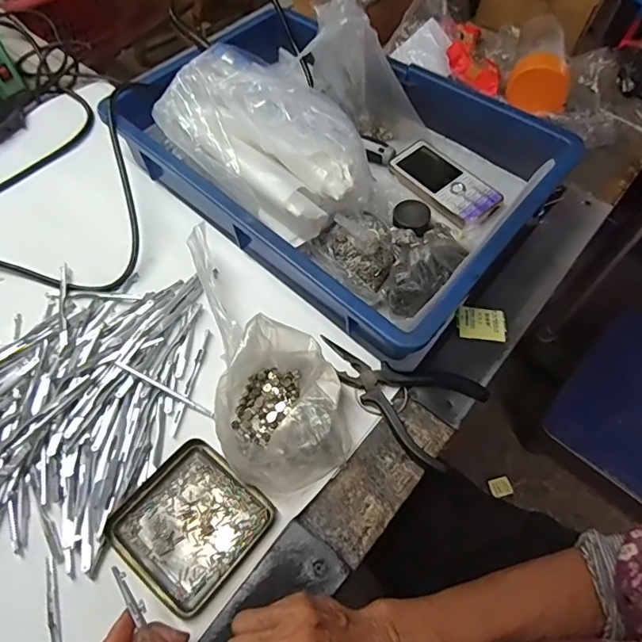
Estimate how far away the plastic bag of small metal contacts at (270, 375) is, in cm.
41.7
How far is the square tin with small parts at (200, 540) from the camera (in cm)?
36.9
